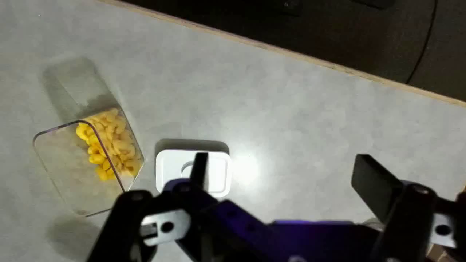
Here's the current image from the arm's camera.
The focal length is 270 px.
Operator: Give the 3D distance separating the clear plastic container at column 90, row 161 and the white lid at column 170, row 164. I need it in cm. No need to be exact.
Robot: approximately 16 centimetres
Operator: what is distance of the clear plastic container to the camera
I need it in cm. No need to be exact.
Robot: approximately 53 centimetres
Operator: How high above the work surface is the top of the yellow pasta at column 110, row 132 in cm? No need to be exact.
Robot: approximately 15 centimetres
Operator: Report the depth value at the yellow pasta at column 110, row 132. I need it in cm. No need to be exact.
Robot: approximately 51 centimetres
